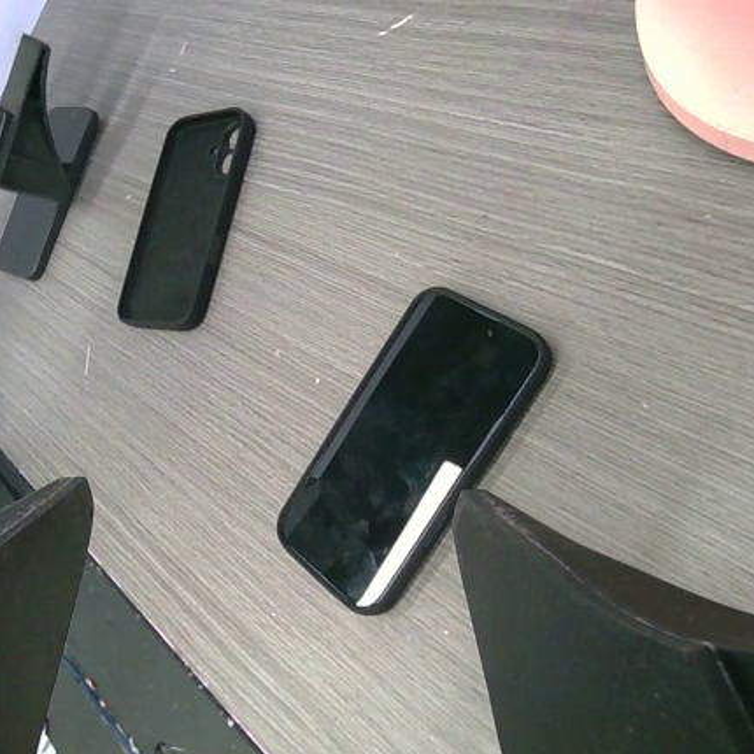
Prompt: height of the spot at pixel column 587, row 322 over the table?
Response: 0.0 centimetres

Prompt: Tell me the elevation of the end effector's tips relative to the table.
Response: 17.9 centimetres

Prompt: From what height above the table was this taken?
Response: 30.0 centimetres

